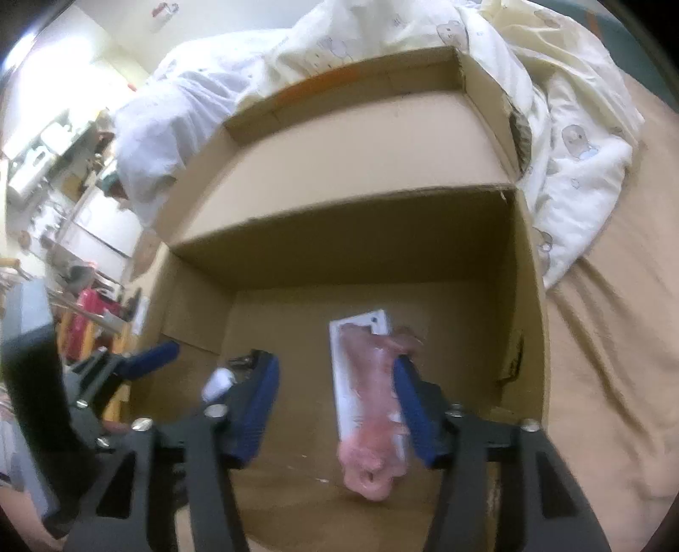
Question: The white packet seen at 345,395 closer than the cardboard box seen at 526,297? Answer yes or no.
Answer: No

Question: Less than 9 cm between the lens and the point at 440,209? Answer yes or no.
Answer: No

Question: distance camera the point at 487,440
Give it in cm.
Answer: 6.2

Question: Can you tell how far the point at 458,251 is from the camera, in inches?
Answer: 5.9

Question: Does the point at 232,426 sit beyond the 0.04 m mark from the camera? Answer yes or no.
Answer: Yes

